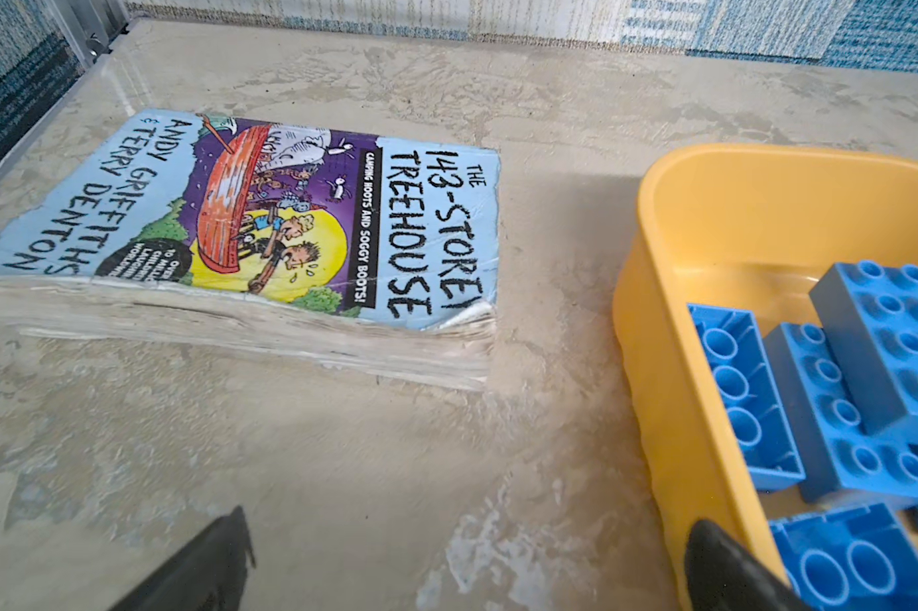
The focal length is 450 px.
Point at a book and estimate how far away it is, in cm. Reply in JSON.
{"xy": [255, 235], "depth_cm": 18.6}
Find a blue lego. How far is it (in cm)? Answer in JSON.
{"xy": [861, 575], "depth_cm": 13.7}
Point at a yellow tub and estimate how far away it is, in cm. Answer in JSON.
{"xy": [751, 216], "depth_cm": 20.5}
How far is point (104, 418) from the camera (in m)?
0.165
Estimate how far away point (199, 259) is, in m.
0.175
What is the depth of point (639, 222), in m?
0.152
